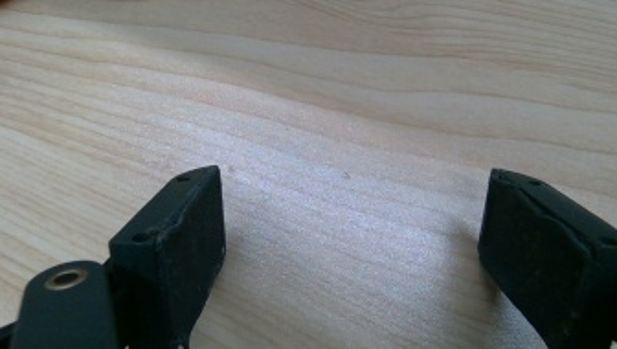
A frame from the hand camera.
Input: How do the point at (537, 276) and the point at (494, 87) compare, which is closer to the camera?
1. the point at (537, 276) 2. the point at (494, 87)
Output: 1
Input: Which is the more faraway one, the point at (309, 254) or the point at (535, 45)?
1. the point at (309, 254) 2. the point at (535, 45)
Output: 2
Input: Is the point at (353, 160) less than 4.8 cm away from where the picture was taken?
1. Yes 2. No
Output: 2
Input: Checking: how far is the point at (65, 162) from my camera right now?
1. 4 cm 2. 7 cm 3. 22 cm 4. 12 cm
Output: 4
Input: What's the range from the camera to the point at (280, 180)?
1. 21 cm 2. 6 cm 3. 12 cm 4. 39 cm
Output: 3
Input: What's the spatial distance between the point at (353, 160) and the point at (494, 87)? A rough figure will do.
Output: 6 cm
